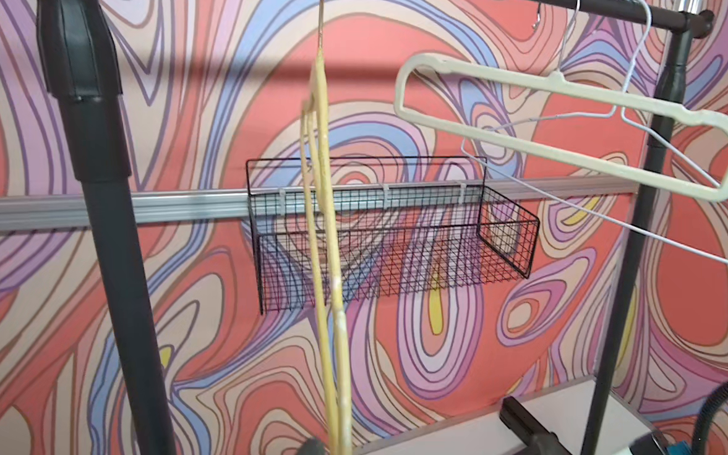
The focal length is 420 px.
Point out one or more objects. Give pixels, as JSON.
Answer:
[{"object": "yellow hanger", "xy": [326, 248]}]

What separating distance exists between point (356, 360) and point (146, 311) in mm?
518

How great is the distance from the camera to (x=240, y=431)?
0.719 m

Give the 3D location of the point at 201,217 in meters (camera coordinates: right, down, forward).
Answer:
(-0.205, -0.012, 0.579)

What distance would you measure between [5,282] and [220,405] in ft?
1.020

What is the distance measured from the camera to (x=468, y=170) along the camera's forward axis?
707 millimetres

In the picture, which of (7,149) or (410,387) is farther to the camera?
(410,387)

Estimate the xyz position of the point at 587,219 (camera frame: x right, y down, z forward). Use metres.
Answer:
(0.474, -0.015, 0.813)

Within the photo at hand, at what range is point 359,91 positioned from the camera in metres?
0.622

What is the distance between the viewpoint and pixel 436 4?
2.023ft

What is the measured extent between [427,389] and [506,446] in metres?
0.177

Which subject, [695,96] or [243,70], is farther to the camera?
[695,96]

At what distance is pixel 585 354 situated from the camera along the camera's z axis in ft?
3.022

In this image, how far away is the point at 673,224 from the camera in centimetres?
75.8

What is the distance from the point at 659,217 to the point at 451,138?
1.636 ft

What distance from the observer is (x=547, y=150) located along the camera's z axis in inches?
15.91

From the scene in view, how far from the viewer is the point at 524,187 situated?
28.15 inches

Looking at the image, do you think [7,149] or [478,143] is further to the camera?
[478,143]
